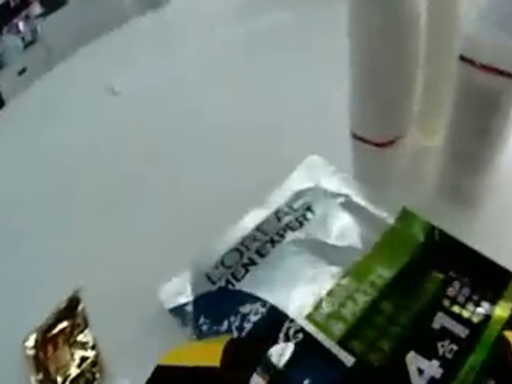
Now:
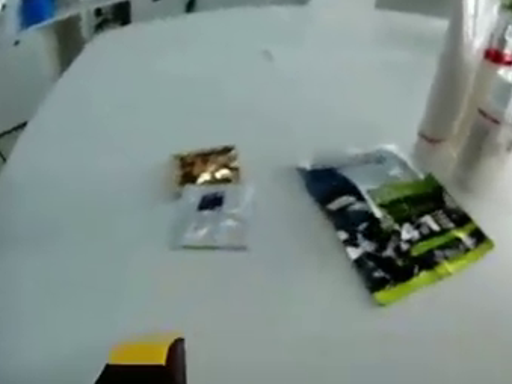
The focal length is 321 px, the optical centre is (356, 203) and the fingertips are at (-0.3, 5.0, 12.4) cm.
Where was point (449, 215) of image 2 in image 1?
[471, 286]
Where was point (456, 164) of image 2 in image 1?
[441, 162]
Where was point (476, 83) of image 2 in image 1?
[433, 14]
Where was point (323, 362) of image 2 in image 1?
out of view
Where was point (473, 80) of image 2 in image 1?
[425, 12]
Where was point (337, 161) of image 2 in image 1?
[231, 256]
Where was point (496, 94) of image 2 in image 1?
[487, 18]
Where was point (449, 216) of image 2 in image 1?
[473, 290]
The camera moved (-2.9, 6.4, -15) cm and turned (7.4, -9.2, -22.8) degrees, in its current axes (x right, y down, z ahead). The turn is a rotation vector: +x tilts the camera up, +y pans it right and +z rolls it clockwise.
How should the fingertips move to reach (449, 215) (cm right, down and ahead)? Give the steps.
Match in image 1: (471, 286)
Lens distortion: small
With the camera's turn undone = (471, 286) rotated by (-7.4, 9.2, 22.8) degrees = (484, 393)
Shift in y = 393 − 215 = 178 px
Pixels from centre = 393 − 203 = 190 px
Depth = (focal length × move down − pixels from centre × move ahead) ÷ shift = (321 × 6.4 − 190 × (-15)) ÷ 178 = (2054.4 − (-2850)) ÷ 178 = 4904.4 ÷ 178 = 27.6 cm
Right of the camera ≈ 8.2 cm
Down from the camera ≈ 1.1 cm
Offset = (right, down, depth) − fingertips = (8.2, 1.1, 27.6) − (-0.3, 5.0, 12.4) = (8.5, -3.9, 15.2) cm
Between the fingers? no
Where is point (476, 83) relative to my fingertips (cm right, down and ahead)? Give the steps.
Match in image 1: (433, 14)
Lens distortion: noticeable, but triangulation still works here
With the camera's turn undone = (433, 14) rotated by (-7.4, 9.2, 22.8) degrees = (544, 108)
Shift in x = 544 − 476 = 68 px
Pixels from centre = 544 − 356 = 188 px
Depth = (focal length × move right − pixels from centre × move ahead) ÷ shift = (321 × (-2.9) − 188 × (-15)) ÷ 68 = (-930.9 − (-2820)) ÷ 68 = 1889.1 ÷ 68 = 27.8 cm
Right of the camera ≈ 11.5 cm
Down from the camera ≈ -11.4 cm
Offset = (right, down, depth) − fingertips = (11.5, -11.4, 27.8) − (-0.3, 5.0, 12.4) = (11.8, -16.4, 15.4) cm
Between the fingers? no
